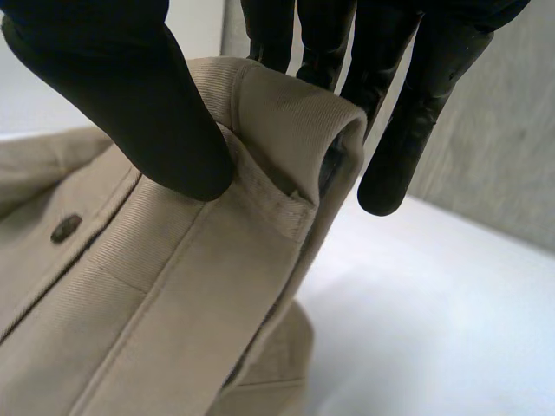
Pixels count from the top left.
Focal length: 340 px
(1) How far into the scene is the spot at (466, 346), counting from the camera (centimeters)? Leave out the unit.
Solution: 30.6
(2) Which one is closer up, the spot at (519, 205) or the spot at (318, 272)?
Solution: spot at (318, 272)
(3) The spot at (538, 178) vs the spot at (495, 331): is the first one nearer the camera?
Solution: no
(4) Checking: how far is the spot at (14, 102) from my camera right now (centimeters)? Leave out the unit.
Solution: 63.2
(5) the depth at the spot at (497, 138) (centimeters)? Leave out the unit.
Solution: 51.1
